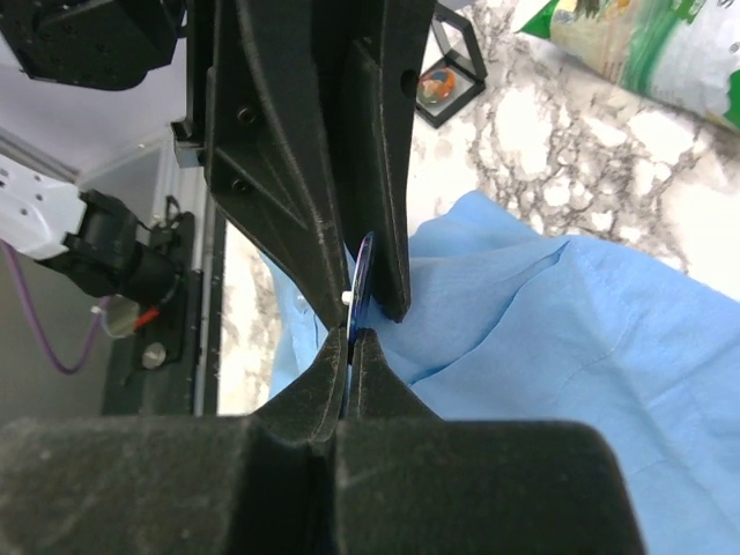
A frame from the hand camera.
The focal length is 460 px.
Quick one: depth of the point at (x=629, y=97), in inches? 16 inches
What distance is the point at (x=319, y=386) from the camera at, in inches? 4 inches
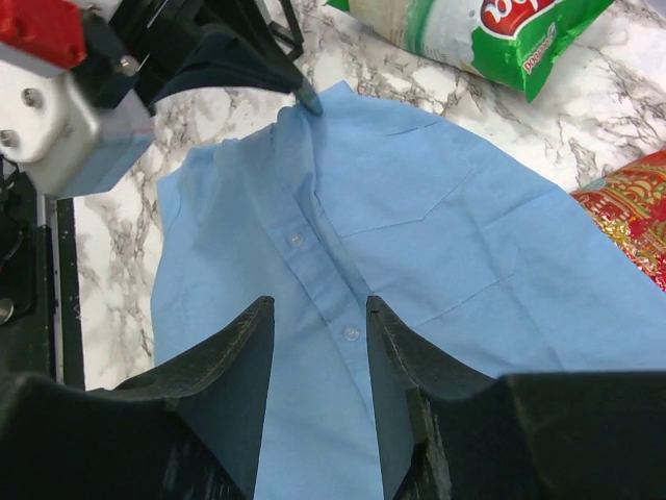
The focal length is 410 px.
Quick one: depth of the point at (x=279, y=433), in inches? 13 inches
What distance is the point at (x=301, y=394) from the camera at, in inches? 13 inches
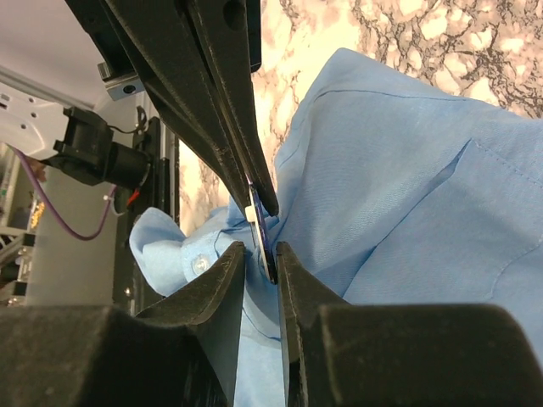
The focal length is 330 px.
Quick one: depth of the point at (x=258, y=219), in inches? 6 inches
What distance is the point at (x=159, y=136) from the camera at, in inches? 22 inches
